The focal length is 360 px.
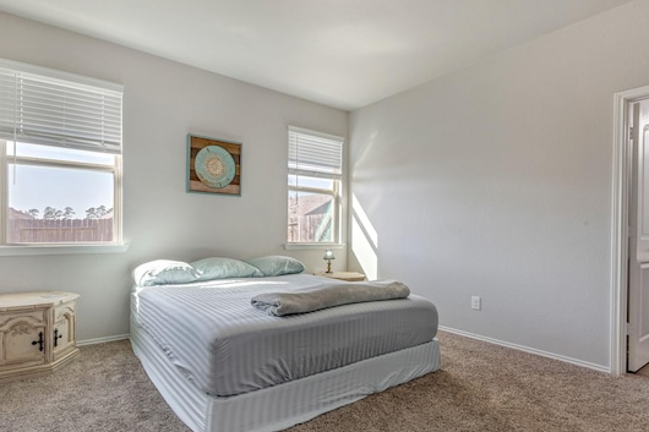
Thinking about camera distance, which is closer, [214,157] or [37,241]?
[37,241]

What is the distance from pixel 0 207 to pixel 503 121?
428cm

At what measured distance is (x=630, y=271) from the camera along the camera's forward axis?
2.82 meters

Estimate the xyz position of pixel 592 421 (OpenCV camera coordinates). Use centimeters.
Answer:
(143, 111, 200)

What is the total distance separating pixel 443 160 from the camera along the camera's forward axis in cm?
388

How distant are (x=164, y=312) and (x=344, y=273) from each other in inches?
99.7

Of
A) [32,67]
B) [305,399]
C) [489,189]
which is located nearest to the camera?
[305,399]

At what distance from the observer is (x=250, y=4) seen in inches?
104

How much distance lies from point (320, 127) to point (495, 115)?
2.08 metres

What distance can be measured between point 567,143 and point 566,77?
0.53 metres

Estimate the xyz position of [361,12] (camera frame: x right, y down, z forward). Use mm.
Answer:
(268, -1513, 2787)

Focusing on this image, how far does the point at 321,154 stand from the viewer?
4779 millimetres

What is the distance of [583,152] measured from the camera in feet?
9.70

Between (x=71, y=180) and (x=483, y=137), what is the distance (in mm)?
3739

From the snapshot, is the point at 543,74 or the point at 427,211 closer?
the point at 543,74

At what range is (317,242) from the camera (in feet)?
15.3

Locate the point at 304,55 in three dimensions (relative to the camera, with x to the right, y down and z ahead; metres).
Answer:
(-0.20, -1.49, 3.43)

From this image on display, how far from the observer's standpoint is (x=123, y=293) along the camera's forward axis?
10.4 ft

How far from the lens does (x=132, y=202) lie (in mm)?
3224

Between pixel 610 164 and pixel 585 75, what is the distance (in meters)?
0.72

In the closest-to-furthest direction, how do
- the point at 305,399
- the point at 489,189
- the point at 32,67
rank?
1. the point at 305,399
2. the point at 32,67
3. the point at 489,189

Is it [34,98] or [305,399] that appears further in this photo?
[34,98]

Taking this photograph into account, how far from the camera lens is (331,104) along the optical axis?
15.7ft
